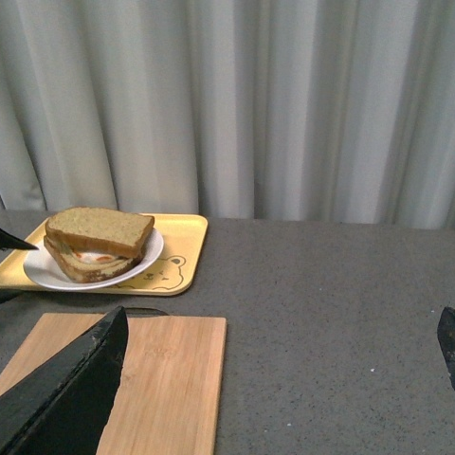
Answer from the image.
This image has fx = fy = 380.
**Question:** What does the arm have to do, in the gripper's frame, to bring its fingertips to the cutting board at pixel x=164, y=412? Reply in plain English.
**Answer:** Seen from the gripper's frame, the fingertips reach the cutting board by moving 8.5 cm left, 26.1 cm down and 14.9 cm forward.

